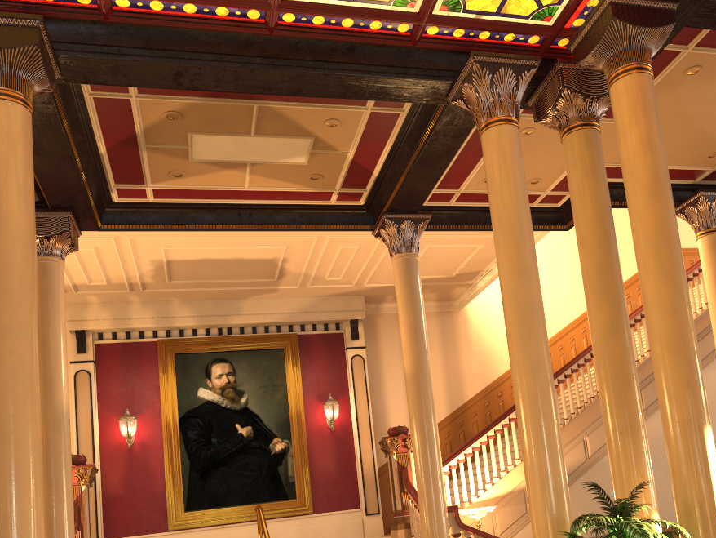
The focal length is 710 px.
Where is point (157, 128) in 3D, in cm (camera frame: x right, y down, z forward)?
(-203, -136, 780)

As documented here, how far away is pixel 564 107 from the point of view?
677 centimetres

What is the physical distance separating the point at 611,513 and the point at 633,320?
719cm

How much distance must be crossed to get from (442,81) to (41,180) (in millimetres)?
4234

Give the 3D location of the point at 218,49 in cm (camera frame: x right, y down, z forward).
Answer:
(-115, -175, 641)

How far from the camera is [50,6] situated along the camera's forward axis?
19.9ft

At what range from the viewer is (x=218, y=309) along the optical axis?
13335 millimetres

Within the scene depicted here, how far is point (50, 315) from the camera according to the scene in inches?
326

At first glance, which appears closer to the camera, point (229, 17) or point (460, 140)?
point (229, 17)

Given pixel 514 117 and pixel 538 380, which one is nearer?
pixel 538 380

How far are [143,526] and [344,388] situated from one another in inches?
172

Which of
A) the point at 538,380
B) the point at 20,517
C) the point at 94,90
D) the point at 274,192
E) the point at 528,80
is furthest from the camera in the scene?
the point at 274,192

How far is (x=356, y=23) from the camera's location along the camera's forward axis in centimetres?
651

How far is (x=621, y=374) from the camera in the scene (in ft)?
19.4

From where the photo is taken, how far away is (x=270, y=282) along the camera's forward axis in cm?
1279

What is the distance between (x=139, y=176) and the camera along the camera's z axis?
28.5ft

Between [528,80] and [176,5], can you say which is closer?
[176,5]

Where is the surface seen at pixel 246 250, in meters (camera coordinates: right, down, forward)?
(-1.70, -0.25, 11.33)

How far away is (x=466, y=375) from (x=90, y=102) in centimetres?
943

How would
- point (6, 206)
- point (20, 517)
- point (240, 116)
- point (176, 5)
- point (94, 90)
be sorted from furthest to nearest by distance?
point (240, 116)
point (94, 90)
point (176, 5)
point (6, 206)
point (20, 517)

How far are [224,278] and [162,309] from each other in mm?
1524

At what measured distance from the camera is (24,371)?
5.01m

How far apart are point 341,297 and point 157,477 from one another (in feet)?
15.3
